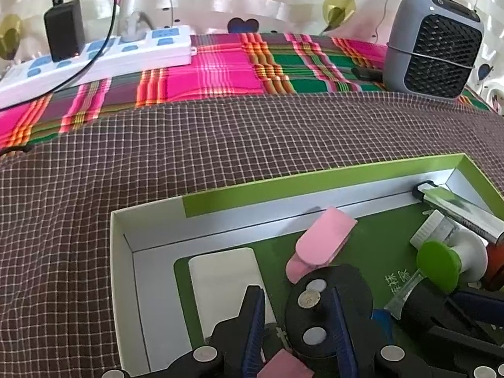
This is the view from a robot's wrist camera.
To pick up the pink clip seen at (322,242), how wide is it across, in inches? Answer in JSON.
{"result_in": 0.8}

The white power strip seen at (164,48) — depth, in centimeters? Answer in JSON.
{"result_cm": 27.6}

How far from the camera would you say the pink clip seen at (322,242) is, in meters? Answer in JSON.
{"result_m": 0.152}

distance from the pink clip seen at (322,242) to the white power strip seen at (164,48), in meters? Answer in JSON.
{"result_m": 0.277}

